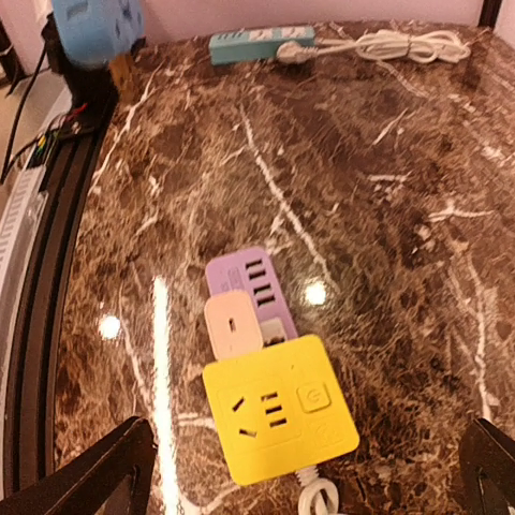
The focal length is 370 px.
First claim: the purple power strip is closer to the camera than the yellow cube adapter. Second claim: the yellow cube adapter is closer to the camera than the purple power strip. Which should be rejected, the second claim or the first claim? The first claim
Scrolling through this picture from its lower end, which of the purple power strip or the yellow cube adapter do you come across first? The yellow cube adapter
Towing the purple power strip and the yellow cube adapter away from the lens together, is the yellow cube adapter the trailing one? Yes
